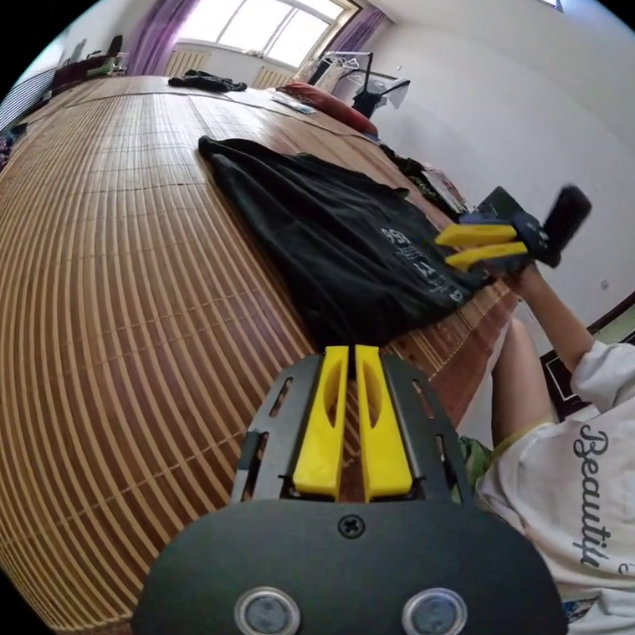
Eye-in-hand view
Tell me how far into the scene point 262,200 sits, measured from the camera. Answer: Somewhere near 41.0 centimeters.
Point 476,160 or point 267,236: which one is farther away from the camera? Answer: Point 476,160 is deeper.
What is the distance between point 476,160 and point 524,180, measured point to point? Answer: That's roughly 87.3 centimeters.
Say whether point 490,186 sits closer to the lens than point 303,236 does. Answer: no
